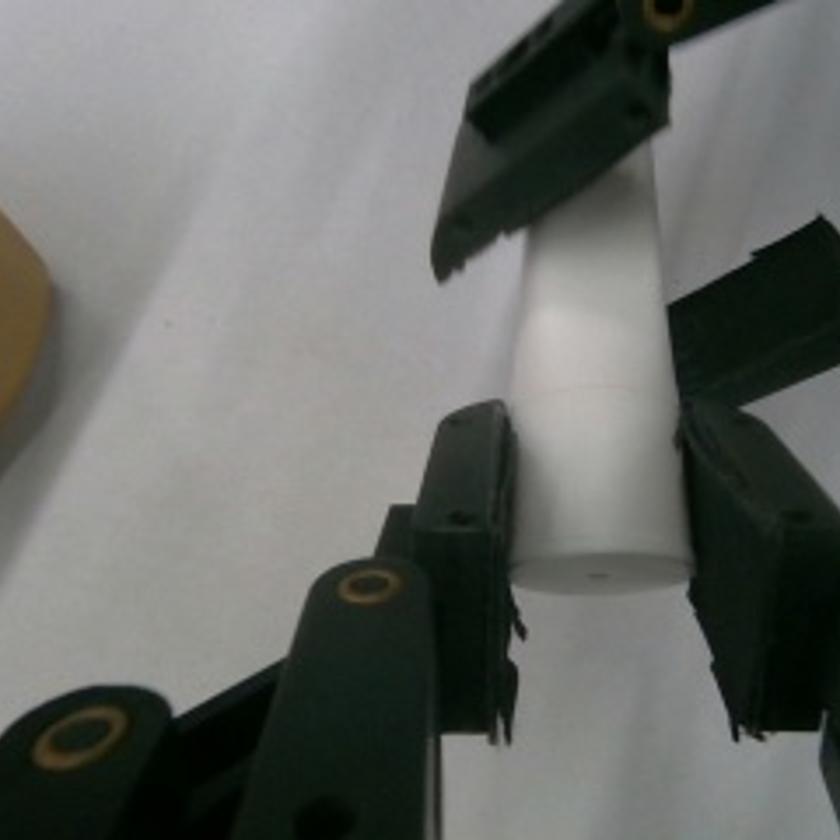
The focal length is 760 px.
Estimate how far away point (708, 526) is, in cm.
8.0
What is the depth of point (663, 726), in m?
0.16
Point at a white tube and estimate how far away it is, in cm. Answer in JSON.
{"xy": [593, 393], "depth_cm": 8.4}
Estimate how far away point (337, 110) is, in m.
0.18
